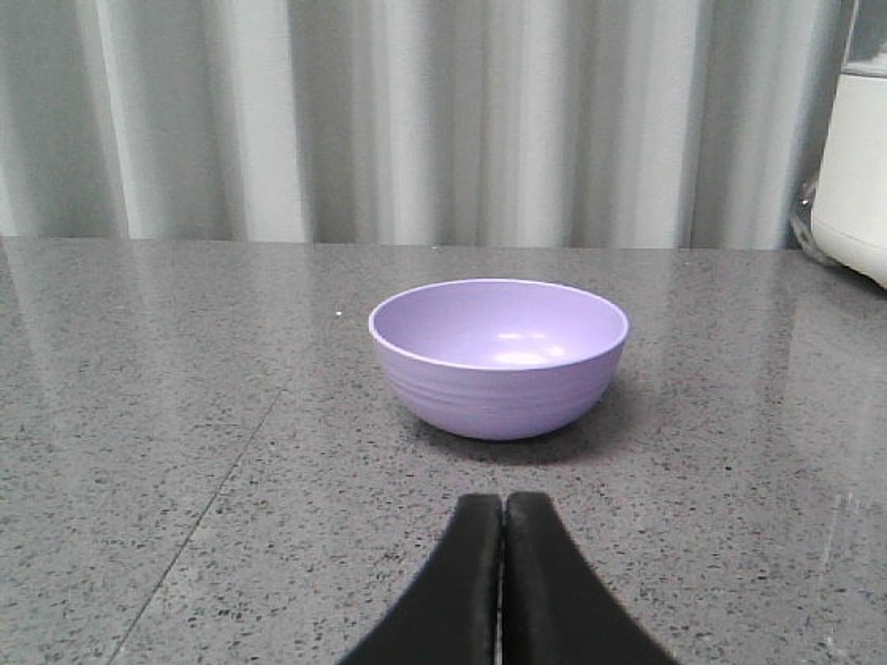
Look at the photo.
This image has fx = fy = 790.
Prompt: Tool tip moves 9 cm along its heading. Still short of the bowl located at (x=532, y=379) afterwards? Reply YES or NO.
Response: YES.

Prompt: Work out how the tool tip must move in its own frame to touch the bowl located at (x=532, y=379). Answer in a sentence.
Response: Using the gripper's own axes, the move from the fingertips to the bowl located at (x=532, y=379) is 1.5 cm to the right, 6.3 cm down and 21.7 cm forward.

